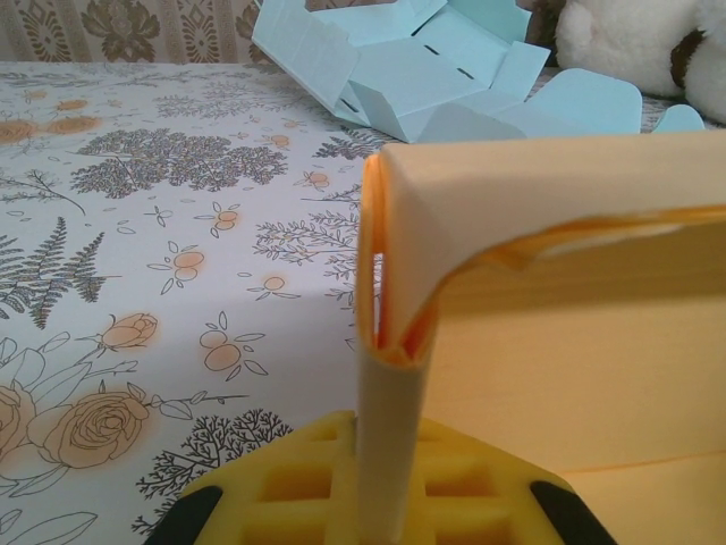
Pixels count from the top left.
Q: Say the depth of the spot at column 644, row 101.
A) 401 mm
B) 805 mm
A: A)
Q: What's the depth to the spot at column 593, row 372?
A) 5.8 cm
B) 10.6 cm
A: B)
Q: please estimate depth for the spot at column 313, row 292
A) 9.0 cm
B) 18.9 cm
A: B)
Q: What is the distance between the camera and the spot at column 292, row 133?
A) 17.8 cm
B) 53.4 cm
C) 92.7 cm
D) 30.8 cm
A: D)
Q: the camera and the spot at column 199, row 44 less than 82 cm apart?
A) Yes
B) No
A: A)
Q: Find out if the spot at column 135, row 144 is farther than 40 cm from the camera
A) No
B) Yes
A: A)
